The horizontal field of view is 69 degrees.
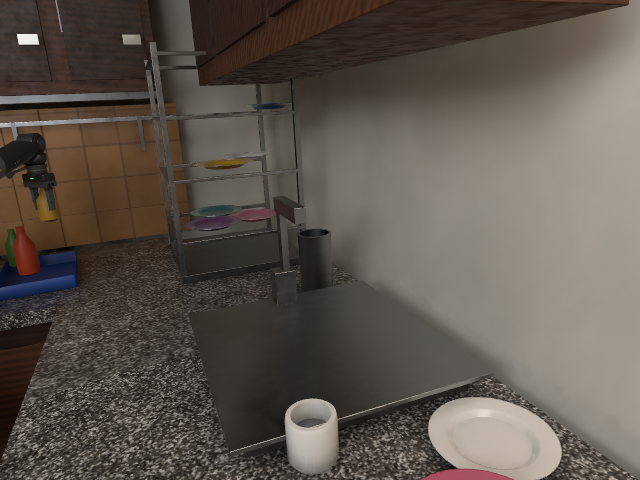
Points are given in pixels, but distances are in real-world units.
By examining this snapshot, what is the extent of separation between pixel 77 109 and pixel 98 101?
0.135m

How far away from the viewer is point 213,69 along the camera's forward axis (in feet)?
4.866

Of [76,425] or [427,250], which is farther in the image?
[427,250]

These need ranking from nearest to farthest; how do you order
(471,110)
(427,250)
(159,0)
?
(471,110), (427,250), (159,0)

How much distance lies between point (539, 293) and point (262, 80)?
1189mm

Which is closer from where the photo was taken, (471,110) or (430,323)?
(471,110)

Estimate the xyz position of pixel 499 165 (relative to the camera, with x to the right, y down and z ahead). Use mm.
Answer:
(380, -158, 983)

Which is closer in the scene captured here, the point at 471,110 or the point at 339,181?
the point at 471,110

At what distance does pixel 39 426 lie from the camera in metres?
0.933

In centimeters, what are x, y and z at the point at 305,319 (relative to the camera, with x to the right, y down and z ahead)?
(-3.8, 20.9, 121.9)

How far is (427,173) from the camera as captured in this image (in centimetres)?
123.2

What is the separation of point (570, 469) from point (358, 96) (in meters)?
1.182

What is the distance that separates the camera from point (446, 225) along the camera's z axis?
1.187 metres

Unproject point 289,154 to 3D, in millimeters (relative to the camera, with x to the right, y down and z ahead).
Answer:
(-151, -424, 2306)

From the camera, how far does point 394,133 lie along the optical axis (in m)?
1.357

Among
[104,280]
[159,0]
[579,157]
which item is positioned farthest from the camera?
[159,0]

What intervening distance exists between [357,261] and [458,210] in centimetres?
64.9

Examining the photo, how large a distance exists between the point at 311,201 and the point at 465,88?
113.4 cm

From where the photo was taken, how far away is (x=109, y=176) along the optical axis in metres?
2.161

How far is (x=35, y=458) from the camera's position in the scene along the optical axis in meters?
0.845

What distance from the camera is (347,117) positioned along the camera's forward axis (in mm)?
1633

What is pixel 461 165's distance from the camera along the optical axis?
1098mm

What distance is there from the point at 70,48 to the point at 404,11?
1.764 metres
